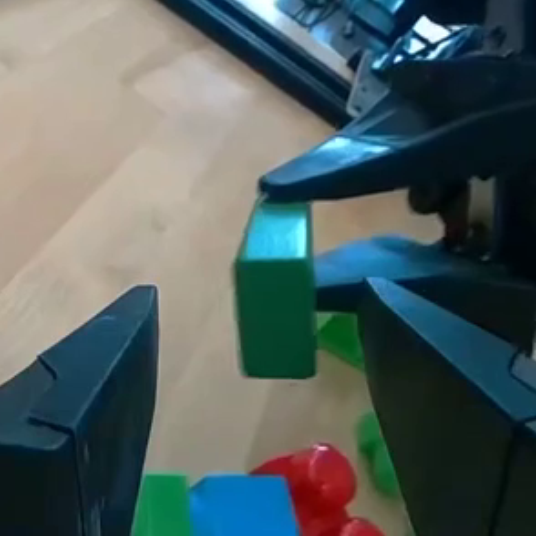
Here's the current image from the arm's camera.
Query: With the smooth green block located at (272, 263) as the fixed target, is the small blue block located at (239, 504) moved down or up in the image?
Result: up
Query: Is the small blue block located at (239, 504) a place that the smooth green block located at (272, 263) reaches by moving closer to the camera or farther from the camera?
Result: farther
